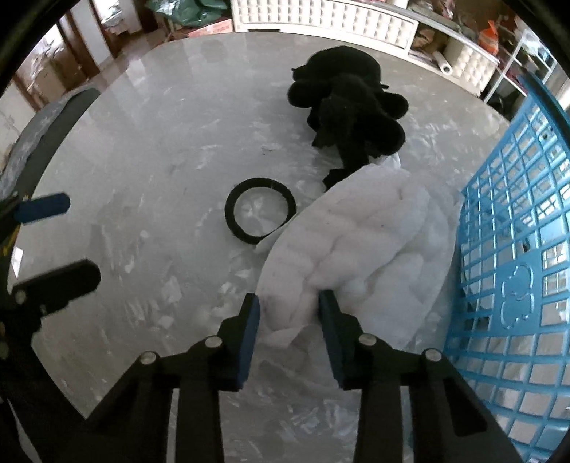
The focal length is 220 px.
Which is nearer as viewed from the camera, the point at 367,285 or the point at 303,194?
the point at 367,285

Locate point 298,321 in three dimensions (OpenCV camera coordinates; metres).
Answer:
(0.006, 0.044, 0.102)

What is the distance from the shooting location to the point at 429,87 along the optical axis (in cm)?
22.7

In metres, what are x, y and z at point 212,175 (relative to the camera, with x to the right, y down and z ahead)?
(-0.056, -0.043, 0.161)

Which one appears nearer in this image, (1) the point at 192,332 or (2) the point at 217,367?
(2) the point at 217,367

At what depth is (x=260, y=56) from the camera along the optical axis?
229 mm

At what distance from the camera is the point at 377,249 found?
108 millimetres

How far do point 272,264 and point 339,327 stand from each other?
0.154ft

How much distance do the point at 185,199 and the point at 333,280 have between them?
120mm

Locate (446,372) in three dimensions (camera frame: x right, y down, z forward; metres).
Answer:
(0.054, 0.047, 0.048)

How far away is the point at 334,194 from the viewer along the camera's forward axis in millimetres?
120

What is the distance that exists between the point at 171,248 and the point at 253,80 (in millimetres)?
197

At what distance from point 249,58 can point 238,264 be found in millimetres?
267

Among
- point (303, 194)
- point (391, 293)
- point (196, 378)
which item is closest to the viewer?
point (196, 378)

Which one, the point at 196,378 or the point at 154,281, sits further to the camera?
the point at 154,281

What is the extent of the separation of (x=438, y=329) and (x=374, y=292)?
8.9 cm

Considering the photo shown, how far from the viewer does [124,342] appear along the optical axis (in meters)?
0.116

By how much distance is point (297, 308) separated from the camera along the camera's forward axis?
10.3cm

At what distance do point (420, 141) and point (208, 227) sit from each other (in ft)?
0.704

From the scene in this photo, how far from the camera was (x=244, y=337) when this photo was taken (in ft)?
0.252

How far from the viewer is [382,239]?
110 mm

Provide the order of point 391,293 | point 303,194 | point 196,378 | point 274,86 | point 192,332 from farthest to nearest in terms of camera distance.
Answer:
point 274,86
point 303,194
point 192,332
point 391,293
point 196,378

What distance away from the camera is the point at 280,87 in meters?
0.202
